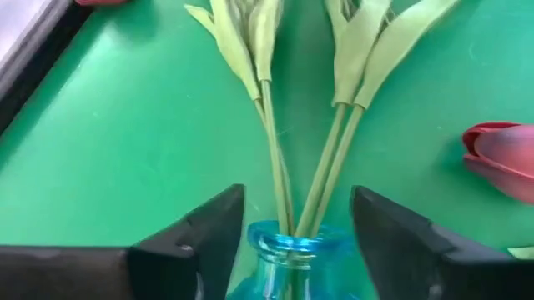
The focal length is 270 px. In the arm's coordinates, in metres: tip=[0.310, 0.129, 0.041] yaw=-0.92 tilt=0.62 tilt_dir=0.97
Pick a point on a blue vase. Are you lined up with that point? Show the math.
Blue vase: pixel (287, 262)
Spot straight below the gripper: (303, 203)
Error right in the image ~ -0.007 m
Error up in the image ~ -0.027 m
Image right, in the arm's axes = (cos(yaw), sin(yaw)) = (cos(-0.92), sin(-0.92)) = (0.606, -0.796)
Image up, in the arm's axes = (-sin(yaw), cos(yaw)) = (0.796, 0.606)
Move = error right * image right + error up * image up = -0.007 * (0.606, -0.796) + (-0.027) * (0.796, 0.606) = (-0.026, -0.011) m
Target = tip + move = (0.310, 0.129) + (-0.026, -0.011) = (0.284, 0.118) m
Length of the move = sqrt((-0.026)**2 + (-0.011)**2) = 0.028 m
Lined up (within 0.02 m)? 0.028 >= 0.02, so no
